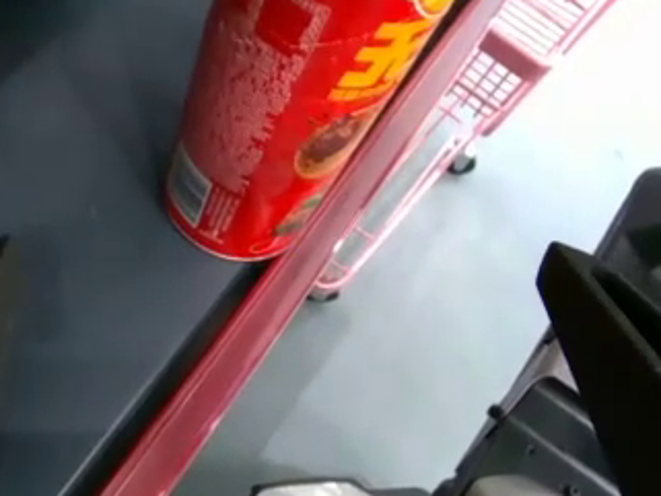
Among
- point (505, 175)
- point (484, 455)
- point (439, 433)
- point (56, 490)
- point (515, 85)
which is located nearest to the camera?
point (56, 490)

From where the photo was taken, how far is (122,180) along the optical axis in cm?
29.1

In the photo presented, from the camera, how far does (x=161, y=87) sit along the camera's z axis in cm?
32.2

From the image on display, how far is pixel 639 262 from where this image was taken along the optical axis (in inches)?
21.74

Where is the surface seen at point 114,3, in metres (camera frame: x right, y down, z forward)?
(-0.109, -0.123, 0.337)

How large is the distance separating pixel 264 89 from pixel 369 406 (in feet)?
3.787

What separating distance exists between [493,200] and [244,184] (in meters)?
1.469

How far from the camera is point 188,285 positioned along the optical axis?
278 mm

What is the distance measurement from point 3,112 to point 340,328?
110.8 centimetres

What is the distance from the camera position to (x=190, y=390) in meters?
0.262

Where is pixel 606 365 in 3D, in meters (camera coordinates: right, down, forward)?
(0.044, 0.019, 0.116)

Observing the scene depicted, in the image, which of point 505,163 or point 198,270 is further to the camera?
point 505,163

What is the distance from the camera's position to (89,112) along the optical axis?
302 mm

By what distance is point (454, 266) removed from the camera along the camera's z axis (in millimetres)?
1539

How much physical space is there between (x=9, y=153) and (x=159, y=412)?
0.129 meters

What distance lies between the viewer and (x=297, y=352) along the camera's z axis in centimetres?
129.5

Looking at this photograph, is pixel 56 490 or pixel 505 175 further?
pixel 505 175

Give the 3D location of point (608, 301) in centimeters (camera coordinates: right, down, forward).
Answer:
(4.6, 0.9, 12.1)

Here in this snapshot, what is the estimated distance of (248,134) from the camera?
234 millimetres

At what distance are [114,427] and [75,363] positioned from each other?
29mm

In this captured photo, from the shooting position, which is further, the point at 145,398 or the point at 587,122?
the point at 587,122

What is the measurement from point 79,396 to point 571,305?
0.596 feet

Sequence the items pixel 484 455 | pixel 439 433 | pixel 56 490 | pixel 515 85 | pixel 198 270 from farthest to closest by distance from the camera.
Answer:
pixel 439 433 > pixel 515 85 > pixel 484 455 > pixel 198 270 > pixel 56 490
